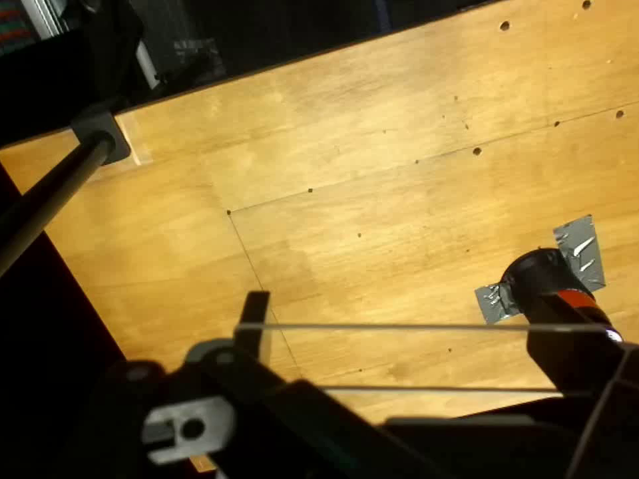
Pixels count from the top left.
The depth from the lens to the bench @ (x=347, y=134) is 54.7 cm.
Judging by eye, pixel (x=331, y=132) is 54.5 cm from the camera.
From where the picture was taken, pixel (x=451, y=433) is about 9.4 cm away.
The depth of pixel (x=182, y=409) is 10.9 cm.
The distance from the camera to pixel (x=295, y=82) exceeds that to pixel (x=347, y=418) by 42.8 cm.
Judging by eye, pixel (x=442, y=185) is 58.4 cm from the camera.
